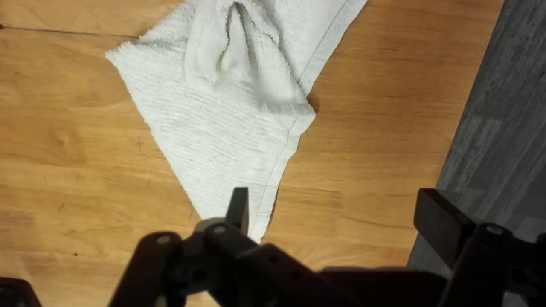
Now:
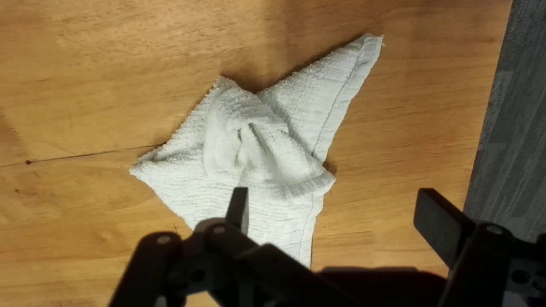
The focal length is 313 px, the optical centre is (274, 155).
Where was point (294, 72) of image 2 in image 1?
out of view
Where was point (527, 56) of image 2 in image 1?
[517, 109]
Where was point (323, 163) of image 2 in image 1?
[306, 97]
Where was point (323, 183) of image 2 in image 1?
[302, 112]
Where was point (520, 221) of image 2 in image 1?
hidden
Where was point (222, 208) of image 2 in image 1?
[193, 123]
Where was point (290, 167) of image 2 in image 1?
[272, 85]
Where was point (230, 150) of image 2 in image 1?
[215, 48]
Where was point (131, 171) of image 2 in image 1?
[107, 54]
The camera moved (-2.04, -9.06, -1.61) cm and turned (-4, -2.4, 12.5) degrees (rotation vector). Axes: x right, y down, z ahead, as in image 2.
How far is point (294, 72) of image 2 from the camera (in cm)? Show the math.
Match in image 1: out of view, so can't triangulate
Estimated depth ≈ 25.6 cm
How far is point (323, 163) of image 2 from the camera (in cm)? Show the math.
Match in image 1: (306, 97)
Lens distortion: small
With the camera's turn undone = (306, 97) rotated by (4, 2.4, -12.5) degrees = (304, 67)
Parallax in y = 67 − 163 = -96 px
Pixels from centre = 67 − 155 = -88 px
Depth = (focal length × move down − pixels from centre × move ahead) ÷ parallax = (313 × (-9.06) − (-88) × (-1.61)) ÷ (-96) = (-2835.78 − 141.68) ÷ (-96) = -2977.46 ÷ (-96) = 31.0 cm
